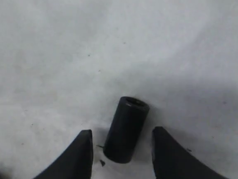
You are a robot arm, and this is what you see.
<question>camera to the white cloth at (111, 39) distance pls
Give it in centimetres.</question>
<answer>12.4 cm</answer>
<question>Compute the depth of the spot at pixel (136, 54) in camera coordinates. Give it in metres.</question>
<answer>0.123 m</answer>
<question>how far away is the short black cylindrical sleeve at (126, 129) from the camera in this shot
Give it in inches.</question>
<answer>4.6 in</answer>
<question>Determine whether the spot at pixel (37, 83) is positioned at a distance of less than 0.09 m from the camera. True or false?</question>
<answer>false</answer>
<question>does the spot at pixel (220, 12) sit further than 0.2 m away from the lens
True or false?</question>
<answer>false</answer>
